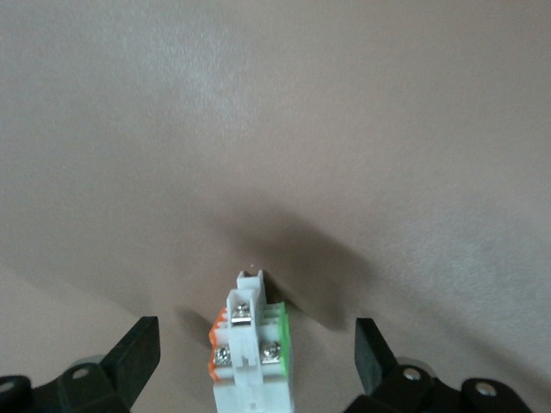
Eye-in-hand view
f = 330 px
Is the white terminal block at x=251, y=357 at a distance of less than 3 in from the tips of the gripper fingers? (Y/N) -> Y
